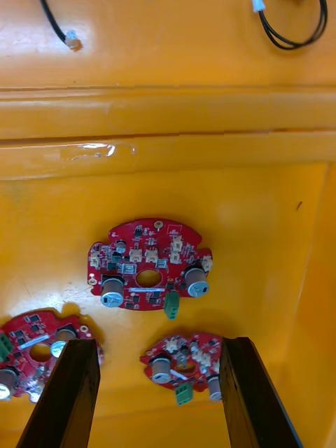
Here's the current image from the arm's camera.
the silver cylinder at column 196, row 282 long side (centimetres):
2
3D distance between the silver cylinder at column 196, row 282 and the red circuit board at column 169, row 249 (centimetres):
3
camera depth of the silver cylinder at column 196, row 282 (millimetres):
198
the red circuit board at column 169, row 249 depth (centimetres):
20
